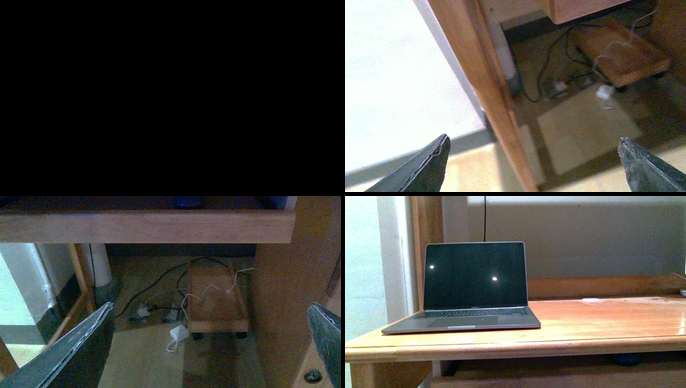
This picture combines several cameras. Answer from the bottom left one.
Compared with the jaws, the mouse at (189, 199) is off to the left.
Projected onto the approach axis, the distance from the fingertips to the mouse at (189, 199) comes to 27.7 centimeters.
